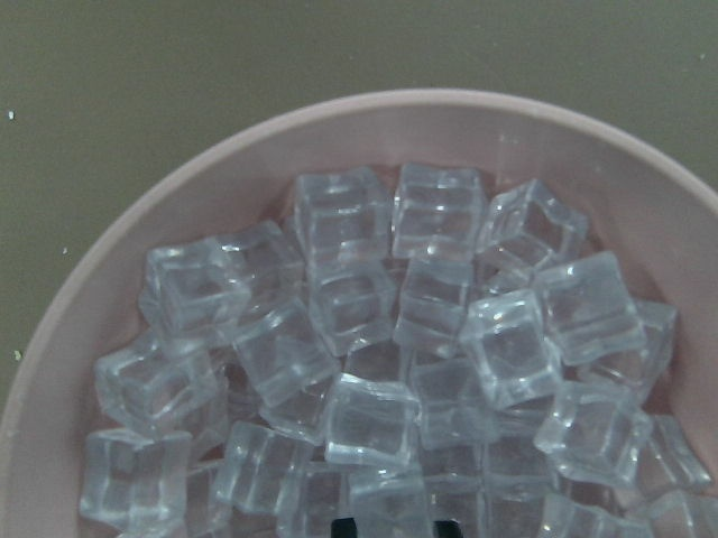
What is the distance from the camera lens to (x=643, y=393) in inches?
6.01

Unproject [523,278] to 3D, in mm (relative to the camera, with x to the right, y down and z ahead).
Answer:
(47, 2, 150)

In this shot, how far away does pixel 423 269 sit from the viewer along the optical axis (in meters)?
0.16

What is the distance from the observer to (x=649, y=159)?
119mm

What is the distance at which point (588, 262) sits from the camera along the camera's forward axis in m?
0.14

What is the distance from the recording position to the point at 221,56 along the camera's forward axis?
21.5 centimetres

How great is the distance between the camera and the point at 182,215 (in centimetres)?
12.7

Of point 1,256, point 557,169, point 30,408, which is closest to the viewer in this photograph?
point 30,408

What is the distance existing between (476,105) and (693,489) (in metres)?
0.13

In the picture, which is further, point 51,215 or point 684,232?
point 51,215

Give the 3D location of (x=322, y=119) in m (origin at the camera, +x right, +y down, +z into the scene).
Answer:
(-0.008, -0.035, 0.120)

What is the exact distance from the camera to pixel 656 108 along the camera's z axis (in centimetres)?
21.6

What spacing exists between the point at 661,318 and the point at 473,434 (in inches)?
2.49

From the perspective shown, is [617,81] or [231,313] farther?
[617,81]

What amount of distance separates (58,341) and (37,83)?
0.15 metres

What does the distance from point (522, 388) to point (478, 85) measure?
13.1 cm

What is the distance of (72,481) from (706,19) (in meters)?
0.28

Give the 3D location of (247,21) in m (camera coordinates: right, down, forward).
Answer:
(-0.046, -0.103, 0.215)

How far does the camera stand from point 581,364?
152mm

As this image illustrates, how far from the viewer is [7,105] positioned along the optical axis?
0.21 metres

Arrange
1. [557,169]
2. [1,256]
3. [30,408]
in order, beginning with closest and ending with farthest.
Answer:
[30,408], [557,169], [1,256]

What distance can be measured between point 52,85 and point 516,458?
227 mm

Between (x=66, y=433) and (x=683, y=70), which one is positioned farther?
(x=683, y=70)
